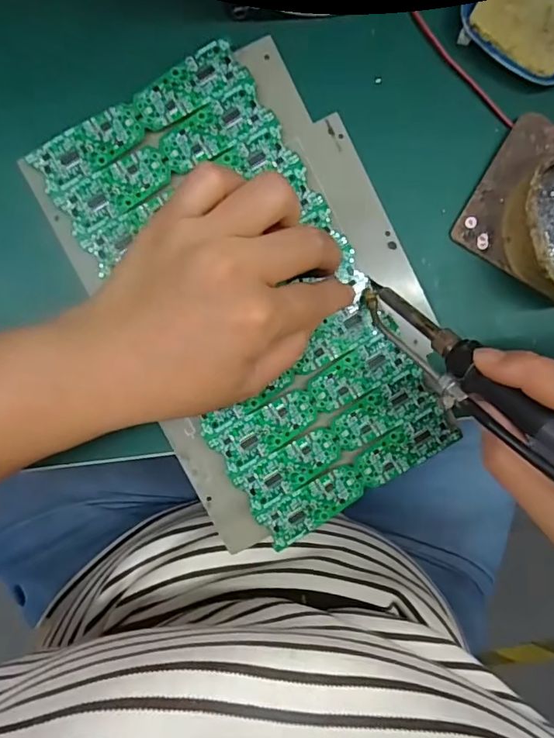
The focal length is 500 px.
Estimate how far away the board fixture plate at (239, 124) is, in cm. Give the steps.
Edge pixels: (156, 79), (369, 493)
Actual size ≈ 26.2 cm
Size in pixels = sqrt((369 - 156)^2 + (493 - 79)^2) = 466 px
Distance from the camera = focal length * actual size / size in pixels = 500 * 26.2 / 466 = 28.1 cm
